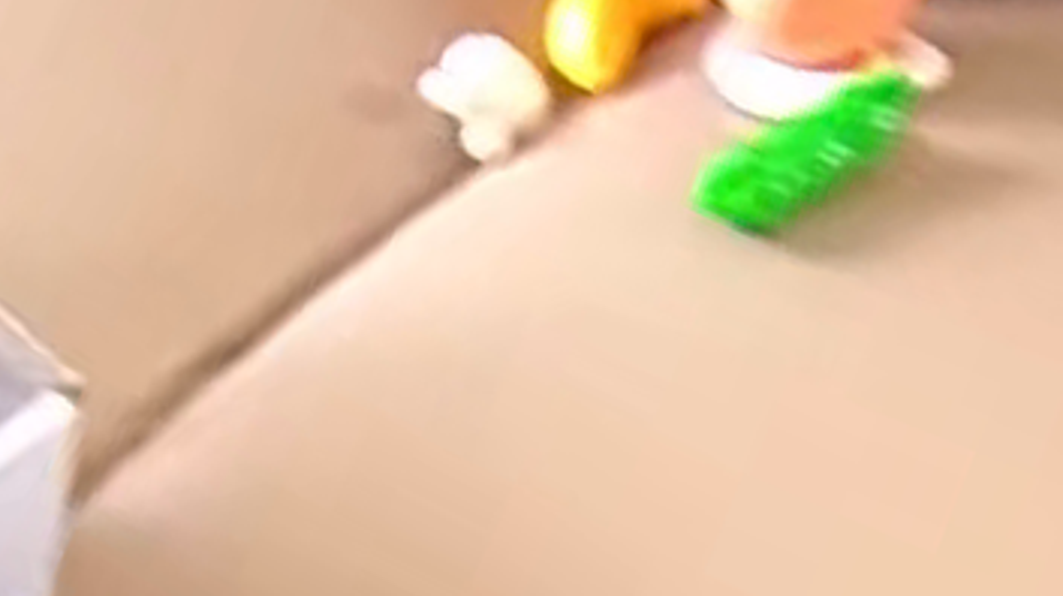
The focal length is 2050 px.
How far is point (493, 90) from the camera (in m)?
0.73
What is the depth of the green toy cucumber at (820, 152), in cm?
66.5
